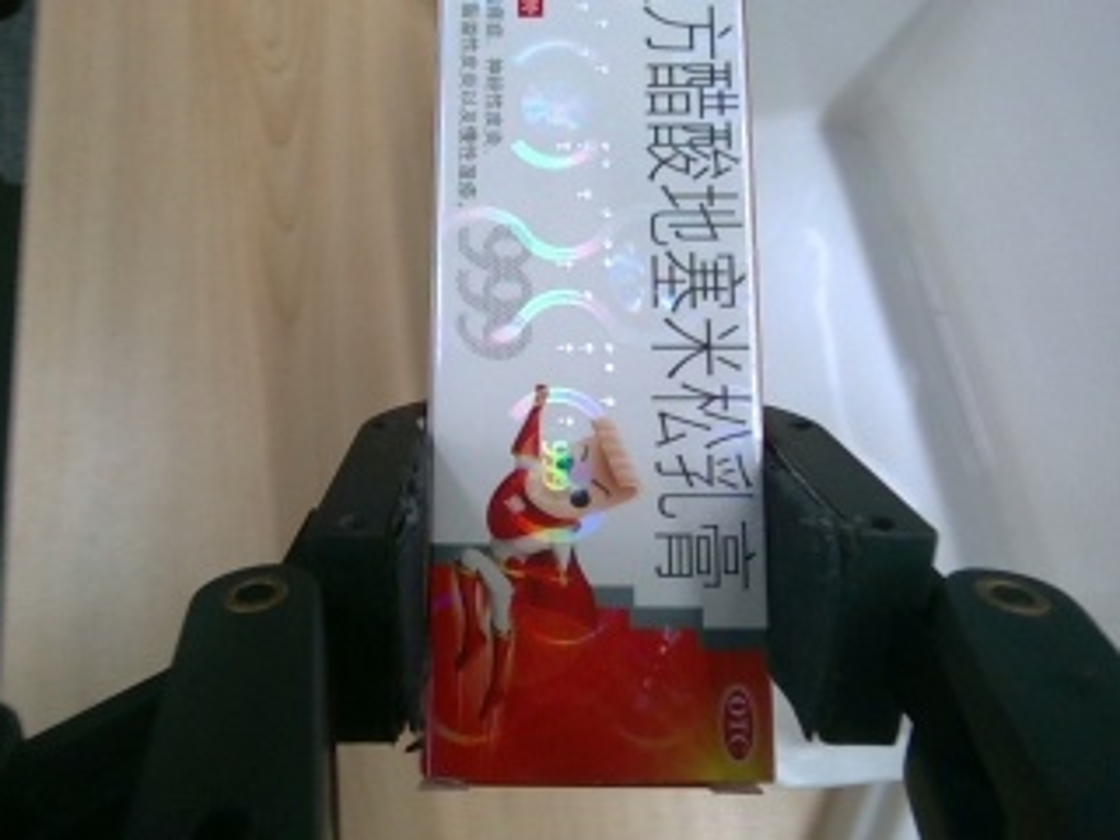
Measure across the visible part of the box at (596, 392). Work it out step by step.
Actual size ≈ 4.0 cm
Edge pixels: (435, 392), (757, 392)
Size in pixels = 757 - 435 = 322 px
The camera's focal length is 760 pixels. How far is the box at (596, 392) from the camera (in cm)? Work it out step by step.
Distance from the camera = focal length * actual size / size in pixels = 760 * 4.0 / 322 = 9.4 cm
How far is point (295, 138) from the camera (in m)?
0.307
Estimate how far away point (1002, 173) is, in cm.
26.7
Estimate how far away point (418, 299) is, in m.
0.290
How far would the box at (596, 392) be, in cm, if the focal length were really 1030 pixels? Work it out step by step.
Distance from the camera = focal length * actual size / size in pixels = 1030 * 4.0 / 322 = 12.8 cm
